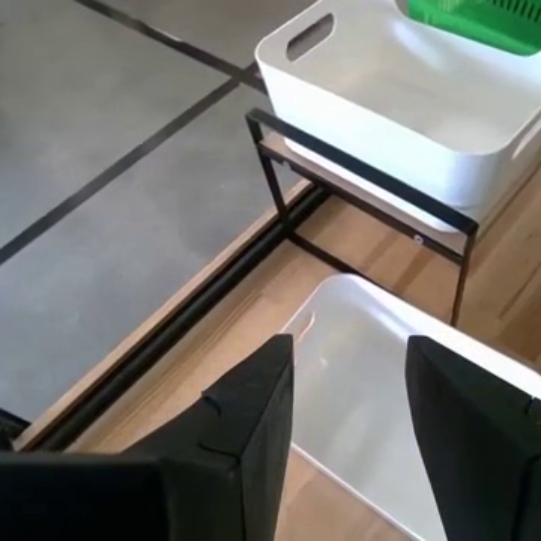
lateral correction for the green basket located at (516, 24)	Right 15 cm
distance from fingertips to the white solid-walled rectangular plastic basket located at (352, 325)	35 cm
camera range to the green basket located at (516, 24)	38 cm
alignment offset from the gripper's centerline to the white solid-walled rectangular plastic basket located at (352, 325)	Right 2 cm; down 14 cm
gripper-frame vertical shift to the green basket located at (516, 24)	Up 11 cm
